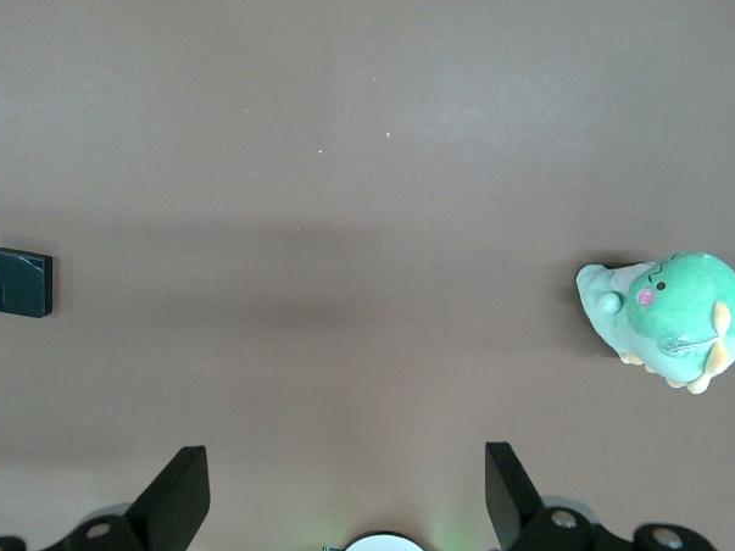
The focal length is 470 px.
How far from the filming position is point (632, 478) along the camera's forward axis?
64.1 cm

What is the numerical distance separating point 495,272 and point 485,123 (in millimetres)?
178

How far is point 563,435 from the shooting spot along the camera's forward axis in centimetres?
63.2

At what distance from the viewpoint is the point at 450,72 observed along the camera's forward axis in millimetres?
534

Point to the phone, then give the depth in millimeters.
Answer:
(21,283), 612 millimeters

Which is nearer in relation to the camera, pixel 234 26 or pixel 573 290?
pixel 234 26

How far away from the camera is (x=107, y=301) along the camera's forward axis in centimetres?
62.9

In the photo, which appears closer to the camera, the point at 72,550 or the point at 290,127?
the point at 72,550

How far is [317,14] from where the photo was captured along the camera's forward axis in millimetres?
529

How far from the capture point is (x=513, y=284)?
587mm

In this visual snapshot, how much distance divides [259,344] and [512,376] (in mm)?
338

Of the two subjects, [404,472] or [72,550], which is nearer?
[72,550]

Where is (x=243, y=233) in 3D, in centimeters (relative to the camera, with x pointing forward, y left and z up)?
(59.5, 15.5, 5.3)

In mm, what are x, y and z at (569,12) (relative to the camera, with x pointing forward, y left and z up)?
(511, -222, 288)

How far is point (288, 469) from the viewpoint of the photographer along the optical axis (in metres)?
0.67

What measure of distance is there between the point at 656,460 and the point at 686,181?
1.236 feet

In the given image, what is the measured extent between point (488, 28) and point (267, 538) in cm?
75.3

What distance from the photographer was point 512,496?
11.5 cm
